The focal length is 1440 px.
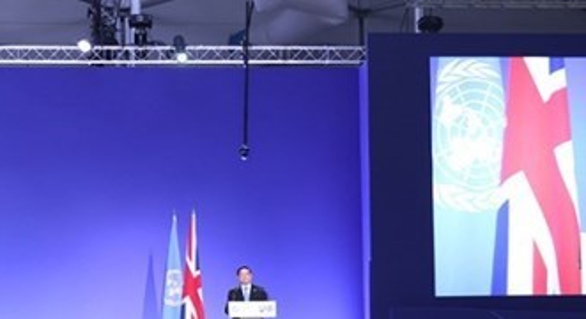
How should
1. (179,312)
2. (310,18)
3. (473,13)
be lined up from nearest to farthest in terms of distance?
(179,312) → (310,18) → (473,13)

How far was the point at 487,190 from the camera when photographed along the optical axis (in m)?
15.7

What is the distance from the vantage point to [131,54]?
676 inches

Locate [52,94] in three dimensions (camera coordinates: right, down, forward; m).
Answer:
(-2.73, -0.73, 16.33)

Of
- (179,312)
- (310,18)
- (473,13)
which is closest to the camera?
(179,312)

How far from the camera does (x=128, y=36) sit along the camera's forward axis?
1995cm

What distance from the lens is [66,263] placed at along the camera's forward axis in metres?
16.0

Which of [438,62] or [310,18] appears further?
[310,18]

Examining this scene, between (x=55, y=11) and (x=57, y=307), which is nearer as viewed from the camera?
(x=57, y=307)

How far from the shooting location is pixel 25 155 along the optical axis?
16162 mm

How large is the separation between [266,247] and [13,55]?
6.40m

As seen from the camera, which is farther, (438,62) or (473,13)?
(473,13)

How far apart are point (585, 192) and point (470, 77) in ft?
5.82

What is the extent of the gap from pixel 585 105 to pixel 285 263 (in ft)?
12.3

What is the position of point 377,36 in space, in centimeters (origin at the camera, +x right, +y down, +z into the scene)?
(93, -135, 1597)

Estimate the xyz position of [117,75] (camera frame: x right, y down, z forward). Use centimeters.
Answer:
(-200, -96, 1649)

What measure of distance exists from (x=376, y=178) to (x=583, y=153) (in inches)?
89.6

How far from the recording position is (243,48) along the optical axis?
1636cm

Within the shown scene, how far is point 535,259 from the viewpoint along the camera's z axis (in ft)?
51.3

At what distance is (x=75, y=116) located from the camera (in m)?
16.3

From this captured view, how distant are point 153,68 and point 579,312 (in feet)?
18.2

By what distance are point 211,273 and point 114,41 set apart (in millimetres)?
3333

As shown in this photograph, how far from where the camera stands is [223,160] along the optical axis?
1639 cm
